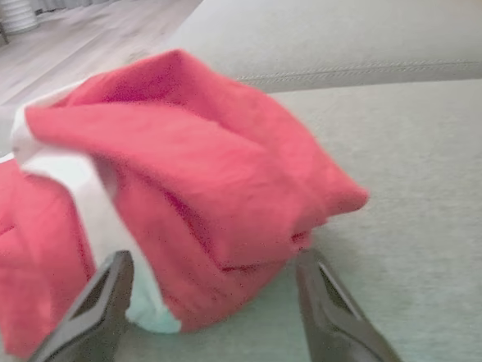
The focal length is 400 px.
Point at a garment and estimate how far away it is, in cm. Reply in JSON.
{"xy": [175, 190], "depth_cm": 13.6}
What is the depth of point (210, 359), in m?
0.156
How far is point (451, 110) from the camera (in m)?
0.282
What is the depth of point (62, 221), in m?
0.141
